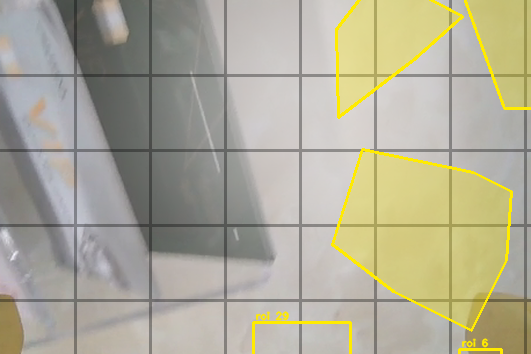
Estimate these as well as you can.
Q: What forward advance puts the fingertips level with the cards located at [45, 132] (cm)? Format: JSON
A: {"value_cm": 4.8}
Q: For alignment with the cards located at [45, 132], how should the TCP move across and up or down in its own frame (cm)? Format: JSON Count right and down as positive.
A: {"right_cm": -5.6, "down_cm": -2.0}
